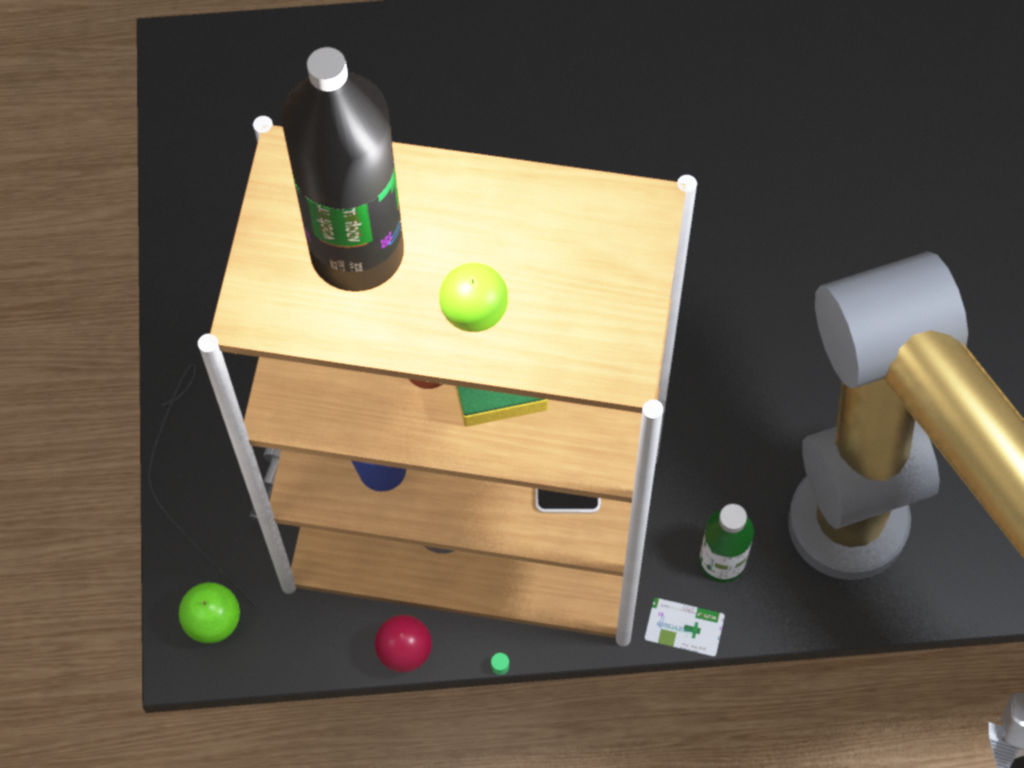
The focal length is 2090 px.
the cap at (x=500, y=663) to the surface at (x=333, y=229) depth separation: 2 ft
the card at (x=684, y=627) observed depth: 8 ft
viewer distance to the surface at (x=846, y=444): 7 ft
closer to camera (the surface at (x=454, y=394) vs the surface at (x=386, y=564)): The surface at (x=454, y=394)
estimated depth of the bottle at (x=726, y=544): 8 ft
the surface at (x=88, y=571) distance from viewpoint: 10 ft
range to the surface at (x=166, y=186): 9 ft
